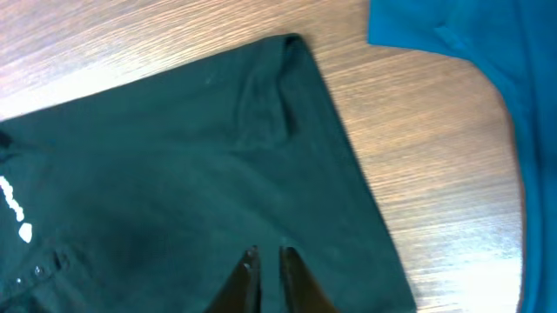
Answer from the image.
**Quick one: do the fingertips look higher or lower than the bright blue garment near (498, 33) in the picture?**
lower

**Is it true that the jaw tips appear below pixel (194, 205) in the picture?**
yes

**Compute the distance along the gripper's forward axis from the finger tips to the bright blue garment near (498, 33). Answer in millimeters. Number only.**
198

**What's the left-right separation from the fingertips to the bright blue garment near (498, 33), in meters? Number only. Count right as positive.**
0.195

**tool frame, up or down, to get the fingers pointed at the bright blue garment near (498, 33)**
up

